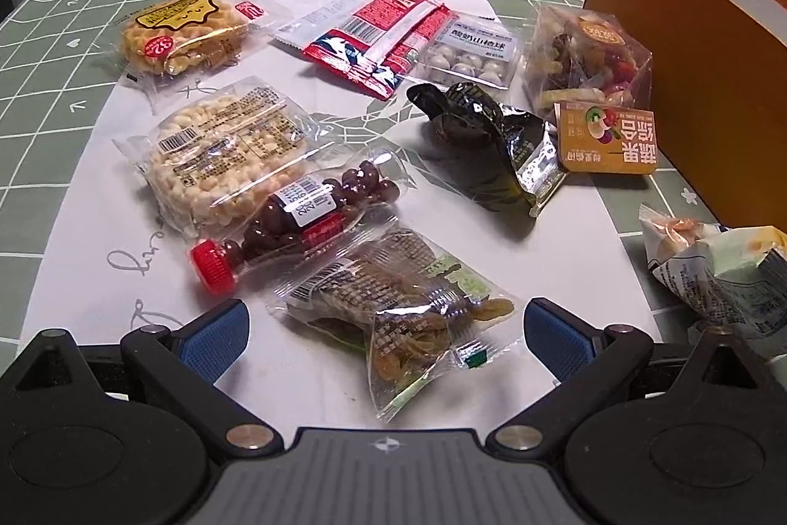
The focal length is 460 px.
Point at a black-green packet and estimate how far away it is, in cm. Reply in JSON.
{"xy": [467, 118], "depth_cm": 23.1}
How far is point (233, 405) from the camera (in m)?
0.069
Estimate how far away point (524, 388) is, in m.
0.169
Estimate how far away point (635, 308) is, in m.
0.195
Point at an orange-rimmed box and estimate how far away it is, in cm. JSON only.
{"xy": [763, 105], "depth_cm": 18.9}
